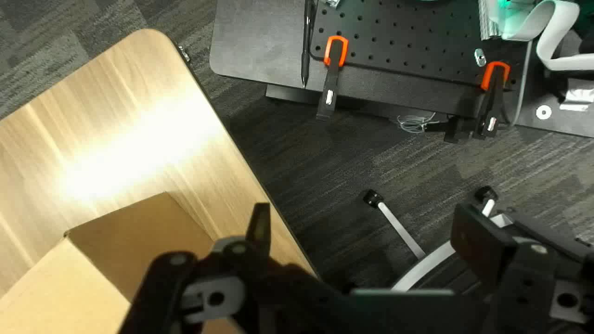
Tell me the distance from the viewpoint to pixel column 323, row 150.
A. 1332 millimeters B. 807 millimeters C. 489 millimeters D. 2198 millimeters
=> A
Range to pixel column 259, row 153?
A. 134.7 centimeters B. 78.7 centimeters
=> A
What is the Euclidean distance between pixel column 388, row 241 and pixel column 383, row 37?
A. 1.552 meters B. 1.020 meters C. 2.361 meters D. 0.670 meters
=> B
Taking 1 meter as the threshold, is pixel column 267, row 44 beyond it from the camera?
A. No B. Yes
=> A
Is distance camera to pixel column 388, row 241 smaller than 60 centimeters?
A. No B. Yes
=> A
